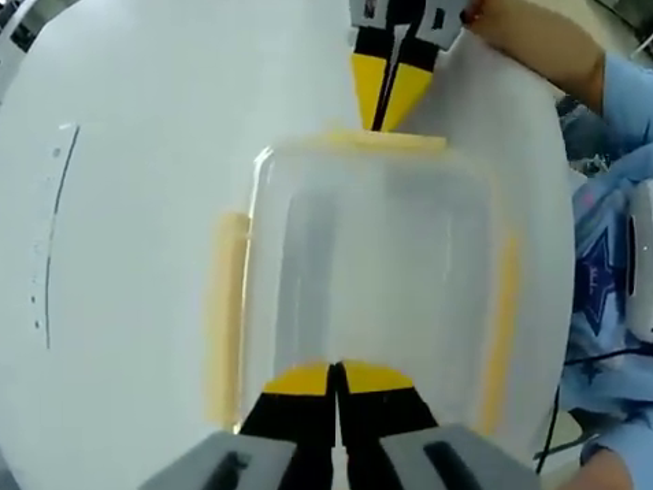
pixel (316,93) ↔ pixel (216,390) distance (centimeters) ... 25.5
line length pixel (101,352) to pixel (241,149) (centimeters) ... 24.2
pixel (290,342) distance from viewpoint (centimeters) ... 19.7
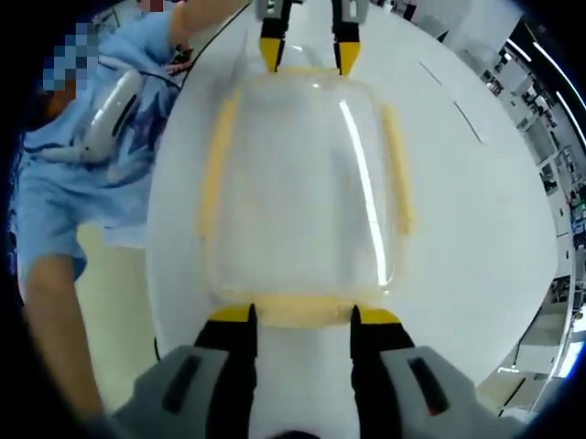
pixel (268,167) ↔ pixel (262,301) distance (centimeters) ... 12.7
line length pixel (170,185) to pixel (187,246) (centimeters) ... 7.5
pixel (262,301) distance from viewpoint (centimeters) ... 11.1
